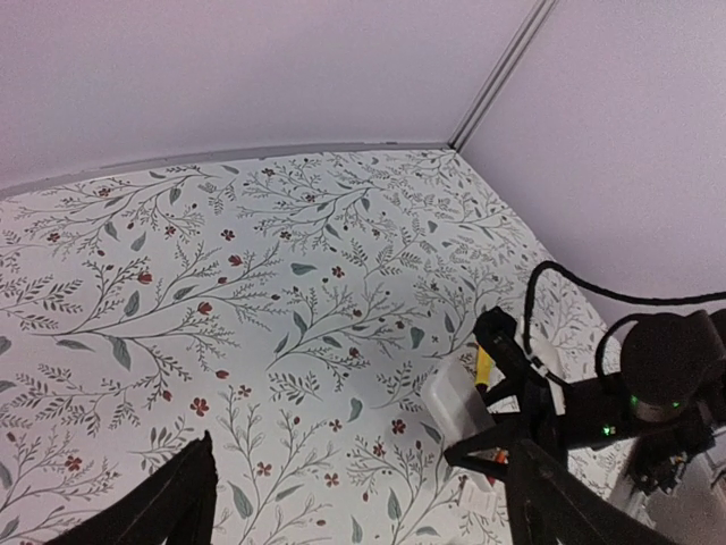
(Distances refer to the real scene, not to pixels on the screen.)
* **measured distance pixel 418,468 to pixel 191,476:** 13 inches
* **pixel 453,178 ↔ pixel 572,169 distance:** 10 inches
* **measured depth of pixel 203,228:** 17 inches
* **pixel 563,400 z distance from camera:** 10 inches
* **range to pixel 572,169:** 28 inches
